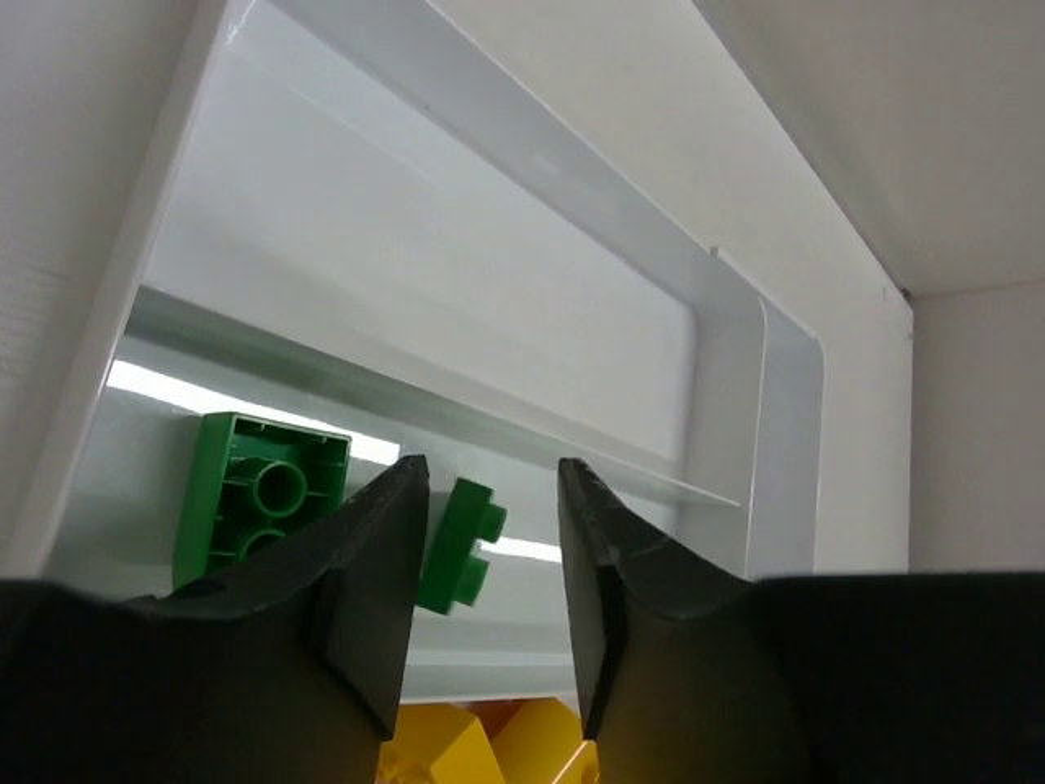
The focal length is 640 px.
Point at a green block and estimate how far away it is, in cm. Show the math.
Position in the image: (454, 572)
Opposite edges: (440, 613), (484, 487)
Span in pixels = √((484 − 440)² + (613 − 487)²) = 133 px
Real span ≈ 4.0 cm
Distance from the camera = focal length × real span / span in pixels = 640 × 4.0 / 133 = 19.2 cm
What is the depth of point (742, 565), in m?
0.289
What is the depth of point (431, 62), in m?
0.193
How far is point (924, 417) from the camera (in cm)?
70.2
